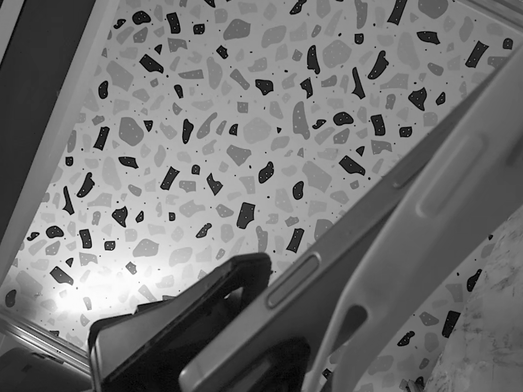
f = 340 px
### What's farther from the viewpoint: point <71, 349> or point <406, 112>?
point <71, 349>

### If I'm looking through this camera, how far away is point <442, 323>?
661 mm

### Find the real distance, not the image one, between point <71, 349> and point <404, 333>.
749 mm

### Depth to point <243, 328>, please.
95 mm

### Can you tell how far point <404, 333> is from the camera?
683 mm

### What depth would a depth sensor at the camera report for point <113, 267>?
848 mm

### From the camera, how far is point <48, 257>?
884 mm

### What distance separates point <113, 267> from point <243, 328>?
830 mm

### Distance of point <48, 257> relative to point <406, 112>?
873 mm

